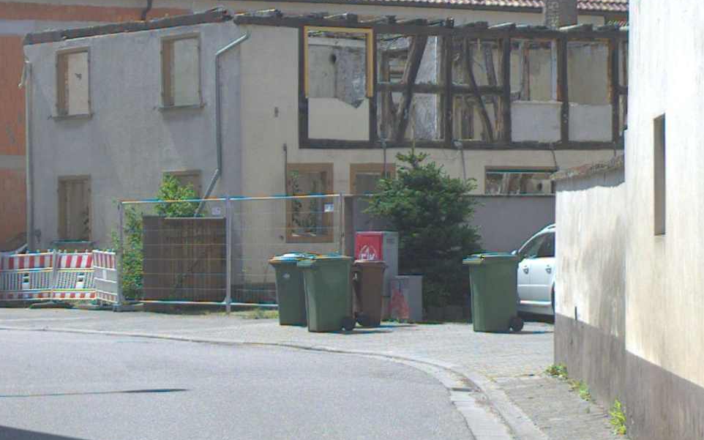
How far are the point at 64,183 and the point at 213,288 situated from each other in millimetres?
7501

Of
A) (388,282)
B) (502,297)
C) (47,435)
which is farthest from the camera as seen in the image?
(388,282)

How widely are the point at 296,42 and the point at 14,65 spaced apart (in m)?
12.2

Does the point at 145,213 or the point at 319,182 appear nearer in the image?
the point at 145,213

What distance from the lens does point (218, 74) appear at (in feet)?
162

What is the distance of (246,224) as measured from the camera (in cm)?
4583

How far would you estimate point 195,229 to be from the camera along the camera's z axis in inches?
1778

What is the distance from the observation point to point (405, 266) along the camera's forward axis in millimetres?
38119

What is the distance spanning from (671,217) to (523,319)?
19.5m

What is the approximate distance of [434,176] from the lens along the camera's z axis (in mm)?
38922

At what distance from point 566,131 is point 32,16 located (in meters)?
13.5

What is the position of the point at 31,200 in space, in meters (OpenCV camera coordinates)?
(-7.19, -0.43, 56.33)

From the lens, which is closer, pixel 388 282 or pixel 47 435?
pixel 47 435

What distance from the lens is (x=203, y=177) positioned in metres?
49.3

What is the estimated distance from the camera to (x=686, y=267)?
14280mm

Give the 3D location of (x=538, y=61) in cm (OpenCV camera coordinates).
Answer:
(394, -332, 5295)

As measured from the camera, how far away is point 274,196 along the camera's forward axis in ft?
150

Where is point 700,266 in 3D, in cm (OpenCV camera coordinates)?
(186, 24, 1335)

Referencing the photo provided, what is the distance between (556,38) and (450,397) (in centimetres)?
3249

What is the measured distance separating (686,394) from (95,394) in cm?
824

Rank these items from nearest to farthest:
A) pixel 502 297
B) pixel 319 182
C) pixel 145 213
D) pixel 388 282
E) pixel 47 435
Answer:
pixel 47 435 → pixel 502 297 → pixel 388 282 → pixel 145 213 → pixel 319 182

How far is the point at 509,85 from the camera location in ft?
160
